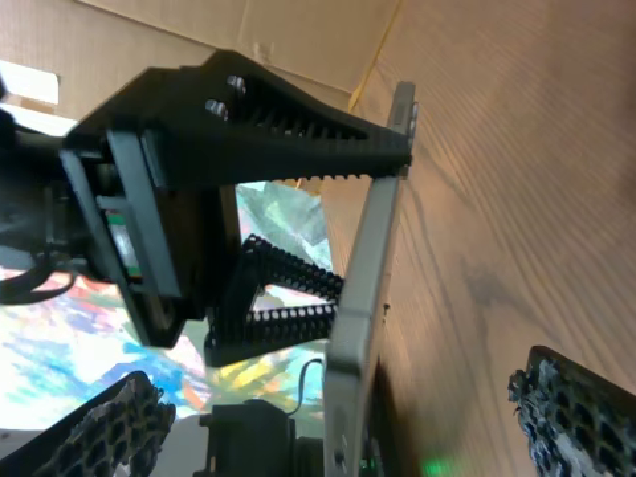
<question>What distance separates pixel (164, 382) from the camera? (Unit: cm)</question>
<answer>124.0</answer>
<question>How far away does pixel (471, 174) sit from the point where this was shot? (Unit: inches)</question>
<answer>15.0</answer>
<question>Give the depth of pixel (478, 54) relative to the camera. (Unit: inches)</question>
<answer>16.2</answer>
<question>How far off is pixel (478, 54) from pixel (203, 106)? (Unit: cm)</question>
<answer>37.2</answer>
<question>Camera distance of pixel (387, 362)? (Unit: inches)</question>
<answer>17.6</answer>
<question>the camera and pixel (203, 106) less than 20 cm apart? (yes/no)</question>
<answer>yes</answer>
